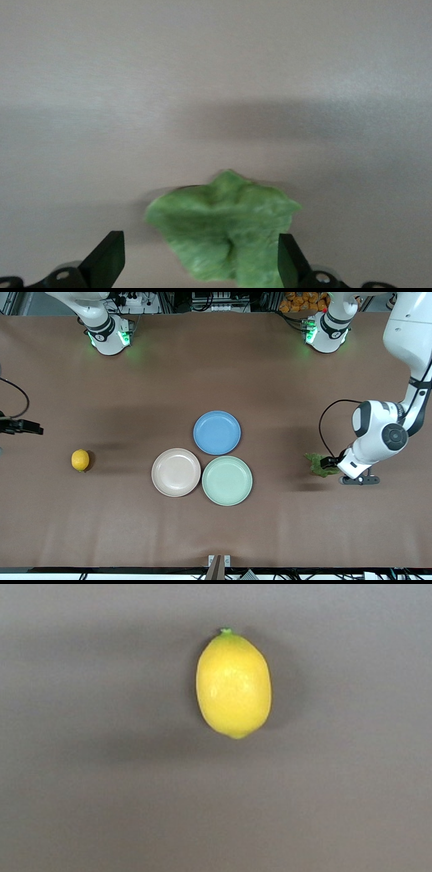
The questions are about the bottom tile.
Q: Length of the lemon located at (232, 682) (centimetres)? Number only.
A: 8.8
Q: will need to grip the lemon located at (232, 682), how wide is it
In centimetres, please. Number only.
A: 6.2
